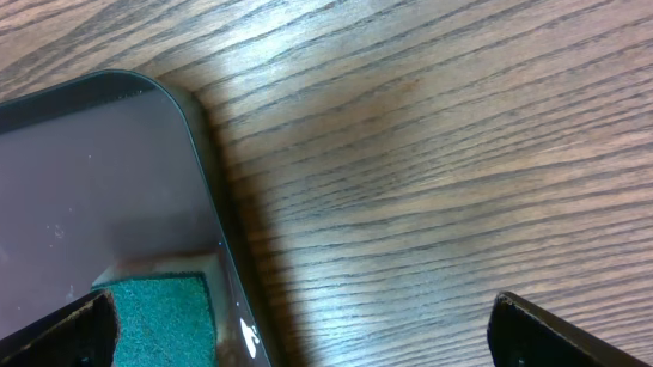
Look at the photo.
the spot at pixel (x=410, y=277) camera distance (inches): 7.8
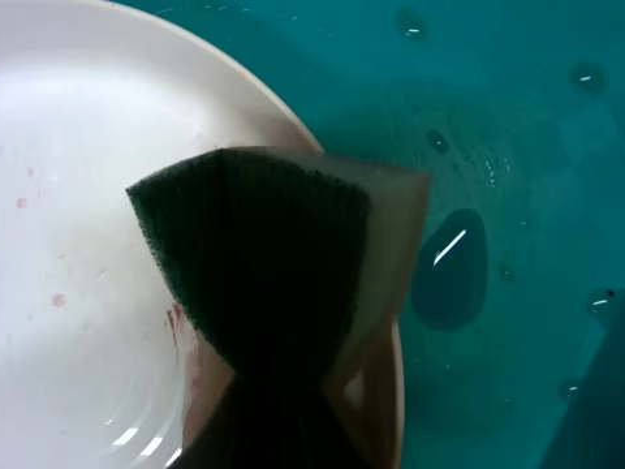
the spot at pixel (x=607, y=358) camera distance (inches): 4.3
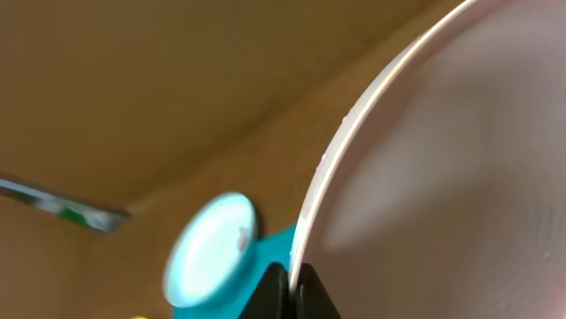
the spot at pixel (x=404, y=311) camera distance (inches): 4.5
